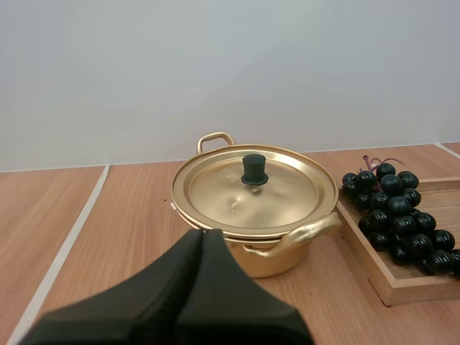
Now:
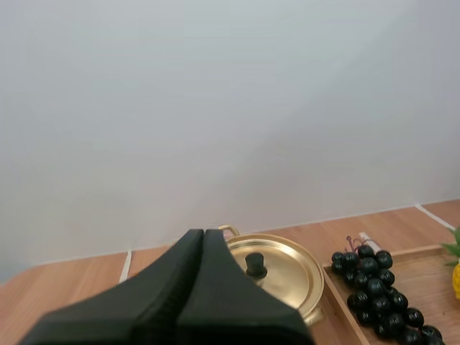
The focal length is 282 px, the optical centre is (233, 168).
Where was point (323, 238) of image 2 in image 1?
[329, 166]
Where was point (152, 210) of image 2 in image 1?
[134, 121]
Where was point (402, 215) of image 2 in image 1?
[419, 150]
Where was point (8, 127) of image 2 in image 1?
out of view
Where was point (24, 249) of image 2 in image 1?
out of view
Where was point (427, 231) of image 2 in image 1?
[448, 166]
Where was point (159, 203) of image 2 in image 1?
[144, 113]
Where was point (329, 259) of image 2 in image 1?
[336, 186]
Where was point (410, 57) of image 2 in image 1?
out of view
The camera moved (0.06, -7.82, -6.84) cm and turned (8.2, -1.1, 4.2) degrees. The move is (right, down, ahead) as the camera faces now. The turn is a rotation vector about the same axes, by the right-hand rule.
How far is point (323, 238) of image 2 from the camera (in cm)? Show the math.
Same point in image 1: (329, 166)
Lens distortion: small
Corrected for the turn = (329, 166) rotated by (-8.2, 1.1, -4.2) degrees = (337, 199)
Disparity in y = 199 - 238 = -39 px
Pixels from centre = 199 - 168 = 31 px
Depth = (focal length * move down - pixels from centre * move ahead) / disparity = (282 * (-7.82) - 31 * (-6.84)) / (-39) = (-2205.24 - (-212.04)) / (-39) = -1993.2 / (-39) = 51.1 cm
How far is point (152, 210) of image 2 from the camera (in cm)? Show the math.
Same point in image 1: (134, 121)
Lens distortion: small
Corrected for the turn = (134, 121) rotated by (-8.2, 1.1, -4.2) degrees = (139, 169)
Disparity in y = 169 - 210 = -41 px
Pixels from centre = 169 - 168 = 1 px
Depth = (focal length * move down - pixels from centre * move ahead) / disparity = (282 * (-7.82) - 1 * (-6.84)) / (-41) = (-2205.24 - (-6.84)) / (-41) = -2198.4 / (-41) = 53.6 cm
